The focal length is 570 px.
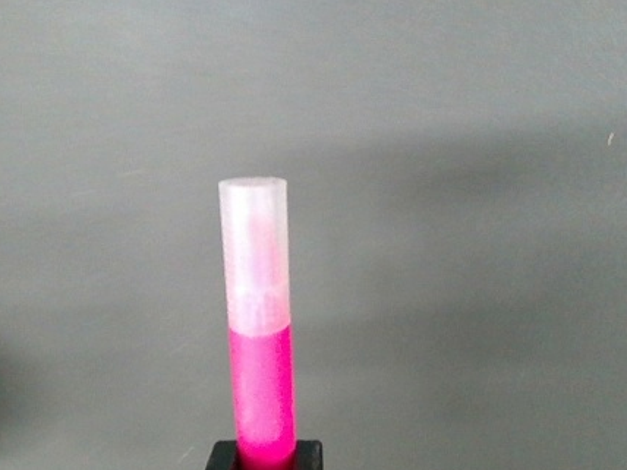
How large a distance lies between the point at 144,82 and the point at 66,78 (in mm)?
35

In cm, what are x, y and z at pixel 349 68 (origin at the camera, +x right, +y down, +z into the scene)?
(1.6, -7.4, 26.1)

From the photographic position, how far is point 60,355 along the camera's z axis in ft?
0.977

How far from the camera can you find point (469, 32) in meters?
0.257

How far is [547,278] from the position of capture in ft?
0.942

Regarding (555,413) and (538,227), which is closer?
(538,227)

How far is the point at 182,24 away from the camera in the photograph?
0.839 feet

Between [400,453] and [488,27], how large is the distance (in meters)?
0.224

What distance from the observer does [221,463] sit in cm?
14.2

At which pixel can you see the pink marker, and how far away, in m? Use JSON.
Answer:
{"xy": [262, 381], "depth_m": 0.132}

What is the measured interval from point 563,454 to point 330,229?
7.44 inches

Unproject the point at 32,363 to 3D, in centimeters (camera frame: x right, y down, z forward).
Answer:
(-15.2, 7.0, 29.9)

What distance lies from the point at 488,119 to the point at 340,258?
0.311 ft

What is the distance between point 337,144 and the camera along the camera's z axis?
27.0cm

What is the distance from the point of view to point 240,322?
0.130 meters

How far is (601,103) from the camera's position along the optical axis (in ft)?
0.868

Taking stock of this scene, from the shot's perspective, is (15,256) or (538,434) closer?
(15,256)
